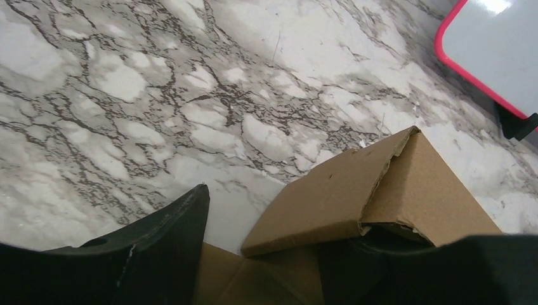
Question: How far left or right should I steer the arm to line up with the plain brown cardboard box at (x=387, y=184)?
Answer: 44 mm to the right, roughly.

